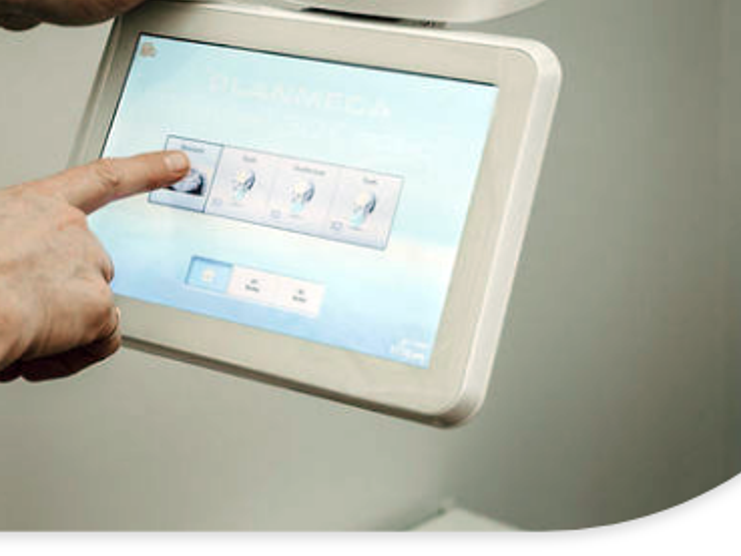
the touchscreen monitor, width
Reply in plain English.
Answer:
Edge to edge, the touchscreen monitor spans 202 millimeters.
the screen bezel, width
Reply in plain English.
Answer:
Edge to edge, the screen bezel spans 262 millimeters.
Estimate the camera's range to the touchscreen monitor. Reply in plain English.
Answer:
From where the picture was taken, the touchscreen monitor is about 964 millimeters away.
